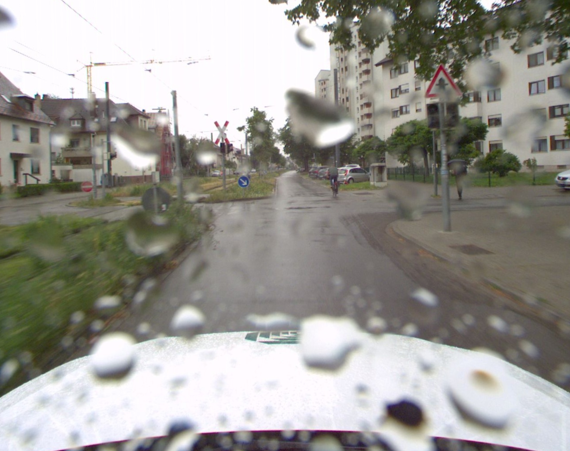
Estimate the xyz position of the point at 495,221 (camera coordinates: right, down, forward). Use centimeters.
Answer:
(513, -14, 1081)

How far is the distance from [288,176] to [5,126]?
25281 mm

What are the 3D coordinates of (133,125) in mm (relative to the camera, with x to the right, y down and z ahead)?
(-20358, -13181, 55991)

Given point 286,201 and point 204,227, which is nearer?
point 204,227

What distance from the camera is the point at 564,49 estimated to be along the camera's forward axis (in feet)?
37.4

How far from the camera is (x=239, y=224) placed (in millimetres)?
22532

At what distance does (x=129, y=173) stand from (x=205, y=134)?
34.9 metres

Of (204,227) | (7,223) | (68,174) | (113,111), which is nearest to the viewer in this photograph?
(204,227)

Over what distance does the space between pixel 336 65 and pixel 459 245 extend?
4.66 meters

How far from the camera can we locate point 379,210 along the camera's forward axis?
14.9 meters

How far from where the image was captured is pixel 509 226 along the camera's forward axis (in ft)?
32.5

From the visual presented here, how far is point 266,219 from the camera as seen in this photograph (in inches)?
872

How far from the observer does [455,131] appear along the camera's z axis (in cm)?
2978

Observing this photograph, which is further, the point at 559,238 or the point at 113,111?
the point at 113,111

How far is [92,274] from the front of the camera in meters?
4.73

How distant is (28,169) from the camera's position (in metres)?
36.5

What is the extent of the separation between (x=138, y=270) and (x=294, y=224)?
6487mm

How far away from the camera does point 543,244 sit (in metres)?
7.84

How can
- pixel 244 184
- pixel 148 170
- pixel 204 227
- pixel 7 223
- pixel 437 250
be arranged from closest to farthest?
1. pixel 437 250
2. pixel 204 227
3. pixel 7 223
4. pixel 244 184
5. pixel 148 170

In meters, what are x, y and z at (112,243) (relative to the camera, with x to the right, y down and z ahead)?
(-2.48, 0.23, 6.23)

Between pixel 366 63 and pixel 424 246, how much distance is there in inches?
167

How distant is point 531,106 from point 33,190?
45.4m

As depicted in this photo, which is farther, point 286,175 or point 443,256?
point 286,175
